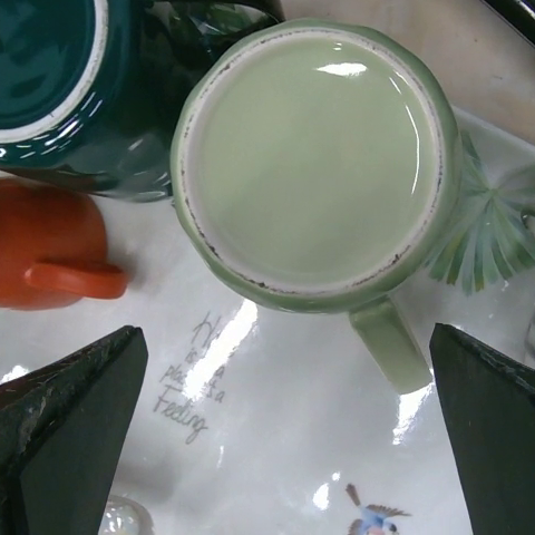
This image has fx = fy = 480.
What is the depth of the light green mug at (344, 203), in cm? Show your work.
Actual span: about 7.6 cm
Edge pixels: (172, 178), (452, 220)
Span in pixels = sqrt((452 - 172)^2 + (220 - 178)^2) = 283 px
Depth = focal length * actual span / span in pixels = 480 * 7.6 / 283 = 12.9 cm
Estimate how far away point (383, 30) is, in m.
0.21
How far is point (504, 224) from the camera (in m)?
0.20
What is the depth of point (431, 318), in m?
0.21
